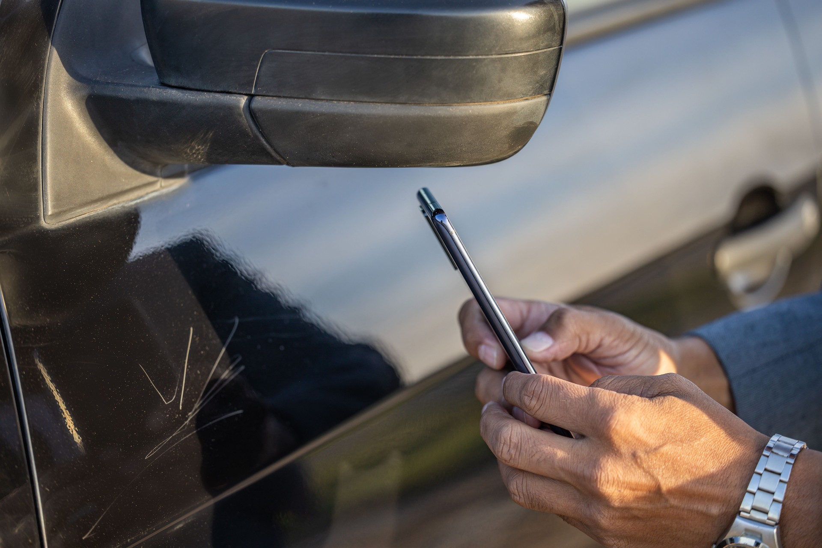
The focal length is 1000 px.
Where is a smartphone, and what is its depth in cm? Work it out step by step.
Location: (476, 284)
Endpoints: (421, 188), (570, 437)
Size in the image = sqrt((570 - 421)^2 + (437 - 188)^2) = 290 px
Actual size ≈ 15.2 cm
Depth = focal length * actual size / size in the image = 1000 * 15.2 / 290 = 52.4 cm
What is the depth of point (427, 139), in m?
0.476
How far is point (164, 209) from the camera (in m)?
0.531
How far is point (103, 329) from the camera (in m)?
0.498
